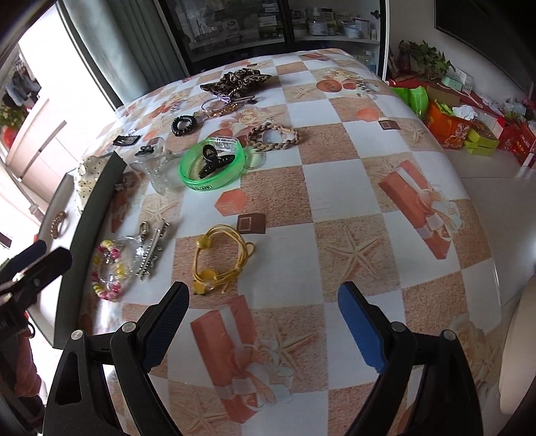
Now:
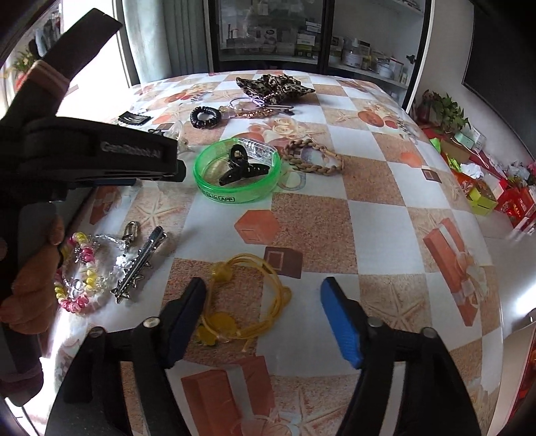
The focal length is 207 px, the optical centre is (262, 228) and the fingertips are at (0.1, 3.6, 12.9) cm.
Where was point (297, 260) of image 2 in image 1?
[261, 220]
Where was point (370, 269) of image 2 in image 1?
[324, 216]
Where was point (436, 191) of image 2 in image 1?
[394, 138]
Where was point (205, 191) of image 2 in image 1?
[190, 186]
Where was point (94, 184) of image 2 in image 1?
[108, 201]
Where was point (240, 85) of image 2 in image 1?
[205, 90]
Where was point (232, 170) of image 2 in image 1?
[207, 165]
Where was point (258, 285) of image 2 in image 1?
[234, 244]
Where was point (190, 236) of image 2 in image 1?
[185, 220]
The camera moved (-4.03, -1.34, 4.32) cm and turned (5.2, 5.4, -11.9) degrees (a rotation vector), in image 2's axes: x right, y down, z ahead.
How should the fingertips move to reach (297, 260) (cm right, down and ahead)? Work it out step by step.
Match in image 1: (261, 220)
Lens distortion: small
Corrected for the turn = (261, 220) rotated by (-5.2, -5.4, 11.9) degrees = (241, 237)
Shift in x = 241 − 297 = -56 px
Pixels from centre = 241 − 262 = -21 px
Depth = (focal length × move right − pixels from centre × move ahead) / shift = (207 × (-4.03) − (-21) × 4.32) / (-56) = (-834.21 − (-90.72)) / (-56) = -743.49 / (-56) = 13.3 cm
Right of the camera = (x − centre x) × depth / focal length = (297 − 262) × 13.3 / 207 = 2.2 cm
Down from the camera = (y − centre y) × depth / focal length = (260 − 228) × 13.3 / 207 = 2.1 cm
From the fingertips = (right, down, depth) − fingertips = (2.2, 2.1, 13.3) − (0.1, 3.6, 12.9) = (2.1, -1.5, 0.4) cm
Would closing now pinch that exact spot? maybe
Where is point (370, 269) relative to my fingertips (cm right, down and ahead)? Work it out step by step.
Match in image 1: (324, 216)
Lens distortion: too large to triangulate
Depth by eye ≈ 12.8 cm
Right of the camera ≈ 7.5 cm
Down from the camera ≈ 2.8 cm
From the fingertips = (right, down, depth) − fingertips = (7.5, 2.8, 12.8) − (0.1, 3.6, 12.9) = (7.4, -0.8, -0.1) cm
Would closing now pinch that exact spot? no
